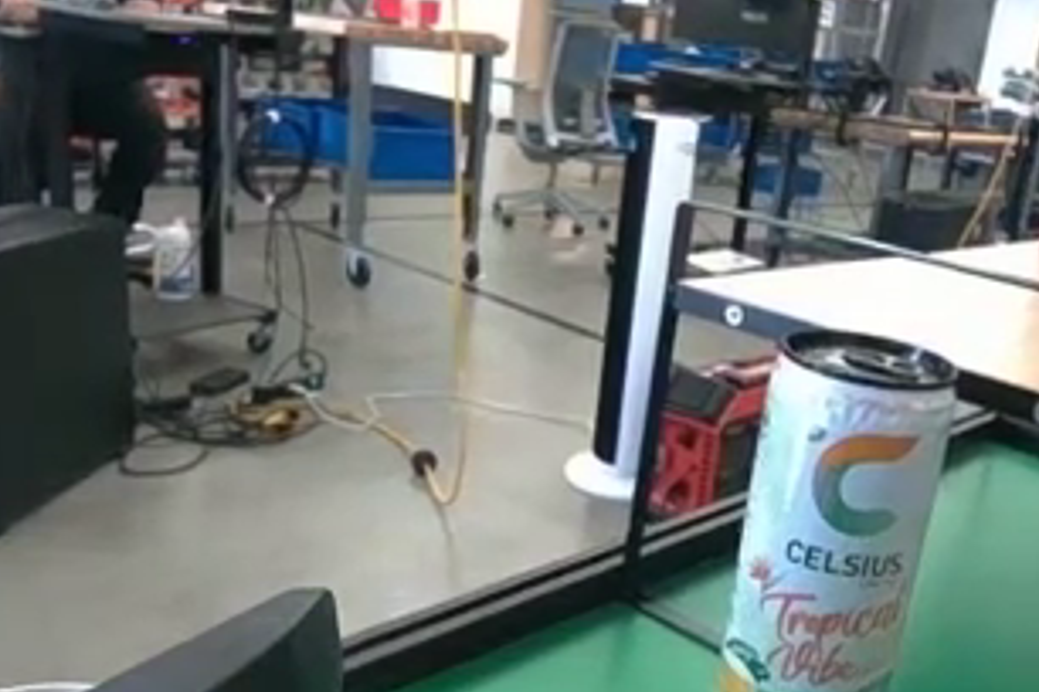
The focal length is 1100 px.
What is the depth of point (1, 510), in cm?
205.3
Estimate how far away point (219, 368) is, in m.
2.955
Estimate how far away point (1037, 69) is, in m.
3.943
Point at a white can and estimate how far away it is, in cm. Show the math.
Pixel: (860, 391)
Edge pixels: (743, 559), (906, 590)
Apparent size = √((906 - 743)² + (590 - 559)²) = 166 px
Actual size ≈ 5.1 cm
Depth = focal length × actual size / apparent size = 1100 × 5.1 / 166 = 33.8 cm
